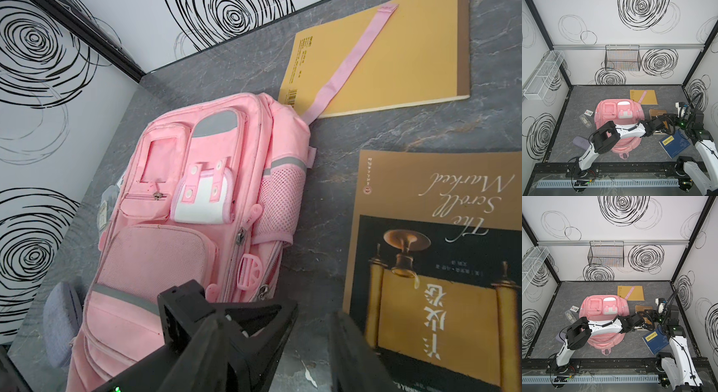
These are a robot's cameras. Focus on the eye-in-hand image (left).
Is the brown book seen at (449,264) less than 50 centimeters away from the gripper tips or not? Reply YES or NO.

YES.

